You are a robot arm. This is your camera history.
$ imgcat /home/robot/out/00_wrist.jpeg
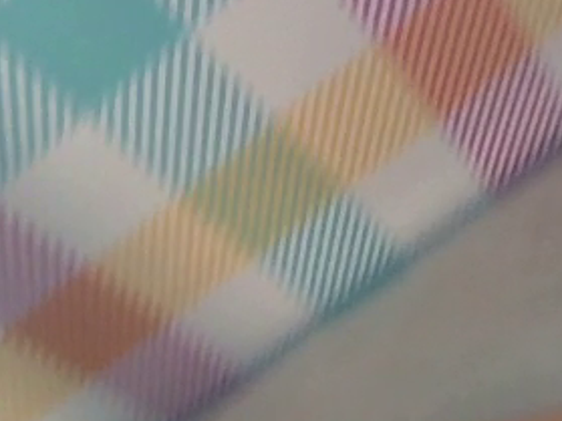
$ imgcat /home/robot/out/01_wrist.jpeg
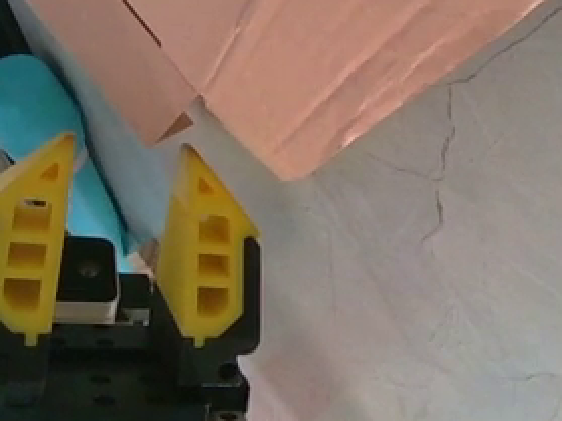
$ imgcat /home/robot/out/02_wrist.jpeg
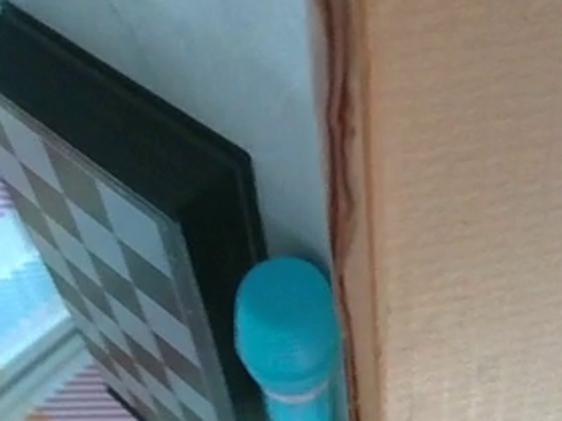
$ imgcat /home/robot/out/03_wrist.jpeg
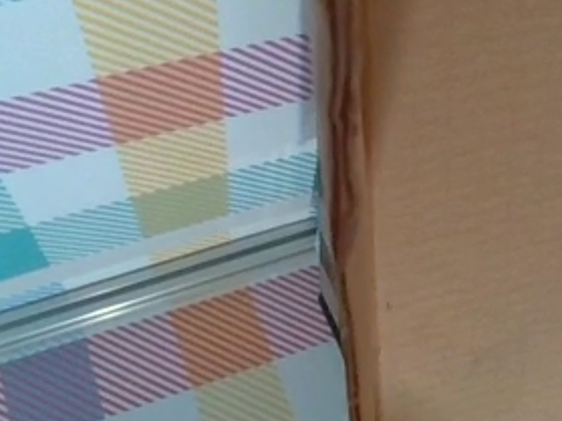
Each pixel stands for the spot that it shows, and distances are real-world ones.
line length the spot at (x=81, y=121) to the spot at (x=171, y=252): 270 mm.
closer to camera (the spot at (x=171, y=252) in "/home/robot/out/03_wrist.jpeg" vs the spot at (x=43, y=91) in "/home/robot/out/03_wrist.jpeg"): The spot at (x=43, y=91) in "/home/robot/out/03_wrist.jpeg".
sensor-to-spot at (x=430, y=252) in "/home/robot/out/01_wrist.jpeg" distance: 226 mm.
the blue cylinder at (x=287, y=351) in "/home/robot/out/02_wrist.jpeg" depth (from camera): 325 mm.
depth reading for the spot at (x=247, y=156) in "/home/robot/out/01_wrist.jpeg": 293 mm.
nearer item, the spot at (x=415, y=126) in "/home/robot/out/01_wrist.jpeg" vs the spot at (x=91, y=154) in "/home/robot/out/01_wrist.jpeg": The spot at (x=415, y=126) in "/home/robot/out/01_wrist.jpeg".
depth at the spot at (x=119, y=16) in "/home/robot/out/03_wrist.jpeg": 505 mm.
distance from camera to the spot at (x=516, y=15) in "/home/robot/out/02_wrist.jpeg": 86 mm.
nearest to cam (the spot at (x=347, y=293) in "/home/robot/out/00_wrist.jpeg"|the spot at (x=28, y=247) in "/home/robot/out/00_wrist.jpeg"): The spot at (x=28, y=247) in "/home/robot/out/00_wrist.jpeg".
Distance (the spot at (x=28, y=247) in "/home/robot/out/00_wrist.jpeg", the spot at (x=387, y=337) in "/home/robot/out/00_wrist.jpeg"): 265 mm.
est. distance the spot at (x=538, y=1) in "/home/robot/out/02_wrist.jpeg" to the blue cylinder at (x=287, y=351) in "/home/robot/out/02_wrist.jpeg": 253 mm.
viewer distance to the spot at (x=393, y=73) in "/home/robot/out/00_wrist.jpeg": 546 mm.
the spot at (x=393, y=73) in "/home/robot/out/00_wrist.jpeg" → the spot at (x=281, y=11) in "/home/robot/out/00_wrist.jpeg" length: 96 mm.
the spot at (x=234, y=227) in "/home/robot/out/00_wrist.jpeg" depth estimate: 594 mm.
